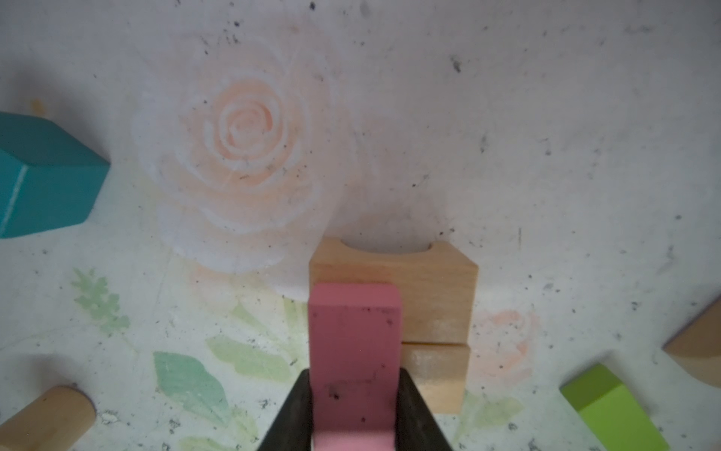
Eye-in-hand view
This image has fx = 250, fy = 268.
Trimming the image upward from its lower edge, which of the green wooden brick near 53,173 or the tan half-round wooden block near 434,276 is the first to be trimmed off? Return JSON.
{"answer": "the tan half-round wooden block"}
From the viewpoint of someone facing the lens, which side is the green wooden brick near 53,173 on when compared to the tan half-round wooden block near 434,276, left or right? Return JSON.
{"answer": "right"}
Does moving the pink block near 354,312 rightward, as the camera sees it, eat into the gap between it and the green wooden brick near 53,173? Return JSON.
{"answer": "no"}
A caption banner slides in from one edge of the photo. From which edge, top or bottom, must it come to cover the green wooden brick near 53,173 before the tan half-round wooden block near 434,276? Return JSON.
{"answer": "top"}
